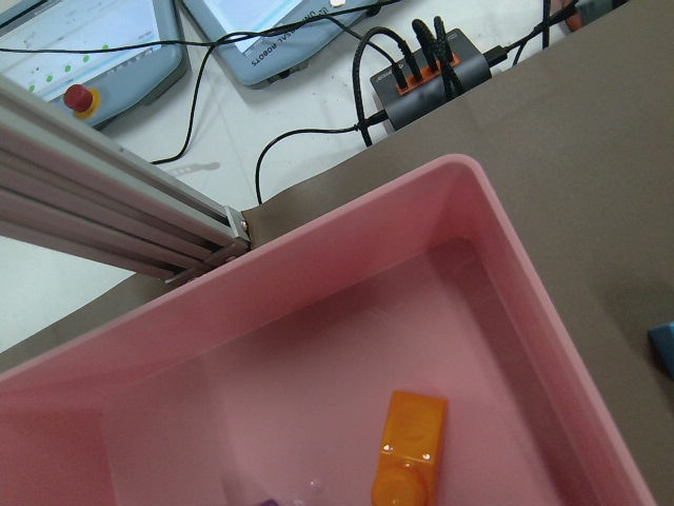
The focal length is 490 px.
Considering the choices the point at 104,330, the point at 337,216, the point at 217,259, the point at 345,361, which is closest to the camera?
the point at 337,216

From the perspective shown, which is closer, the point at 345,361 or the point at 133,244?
the point at 133,244

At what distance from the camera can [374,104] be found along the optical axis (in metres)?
0.467

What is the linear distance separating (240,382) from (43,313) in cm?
34.0

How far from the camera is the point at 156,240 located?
11.48 inches

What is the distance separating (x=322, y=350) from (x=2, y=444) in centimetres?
20.6

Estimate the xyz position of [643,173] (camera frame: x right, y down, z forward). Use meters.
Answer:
(0.180, -0.046, 0.287)

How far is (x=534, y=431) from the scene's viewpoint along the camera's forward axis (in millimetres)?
272

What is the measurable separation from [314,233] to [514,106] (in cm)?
17.5

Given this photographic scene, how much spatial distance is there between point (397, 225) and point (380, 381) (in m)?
0.104

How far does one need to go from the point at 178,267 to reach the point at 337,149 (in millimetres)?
202

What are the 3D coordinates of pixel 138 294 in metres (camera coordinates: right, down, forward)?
(-0.154, 0.033, 0.375)

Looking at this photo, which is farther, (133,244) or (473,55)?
(473,55)

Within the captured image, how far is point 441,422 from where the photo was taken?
10.98 inches

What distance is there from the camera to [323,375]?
31.6cm

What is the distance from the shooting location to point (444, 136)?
0.330 meters

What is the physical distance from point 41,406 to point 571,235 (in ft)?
1.183

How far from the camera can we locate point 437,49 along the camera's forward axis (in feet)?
1.160

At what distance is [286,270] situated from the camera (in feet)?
0.871

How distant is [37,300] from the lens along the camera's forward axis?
55.5 centimetres

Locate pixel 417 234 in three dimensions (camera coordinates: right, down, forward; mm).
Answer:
(47, -10, 286)

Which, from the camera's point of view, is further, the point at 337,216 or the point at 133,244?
the point at 133,244

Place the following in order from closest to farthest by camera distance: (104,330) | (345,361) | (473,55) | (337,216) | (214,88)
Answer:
(337,216) → (104,330) → (345,361) → (473,55) → (214,88)
